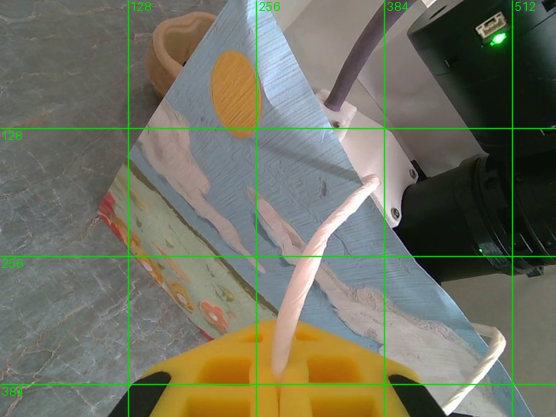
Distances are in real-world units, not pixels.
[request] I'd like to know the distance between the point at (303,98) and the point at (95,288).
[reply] About 26.4 cm.
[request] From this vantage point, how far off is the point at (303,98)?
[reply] Somewhere near 11.2 cm.
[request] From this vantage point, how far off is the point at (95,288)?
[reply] About 29.1 cm from the camera.
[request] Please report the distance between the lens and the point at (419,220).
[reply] Maybe 17.4 cm.
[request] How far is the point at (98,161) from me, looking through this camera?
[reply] I'd say 32.3 cm.
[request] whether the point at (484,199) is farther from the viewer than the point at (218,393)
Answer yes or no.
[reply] yes
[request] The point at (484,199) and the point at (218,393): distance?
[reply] The distance is about 14.3 cm.
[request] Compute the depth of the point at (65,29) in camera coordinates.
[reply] 34.2 cm.
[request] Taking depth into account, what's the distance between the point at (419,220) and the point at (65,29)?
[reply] The distance is about 38.0 cm.
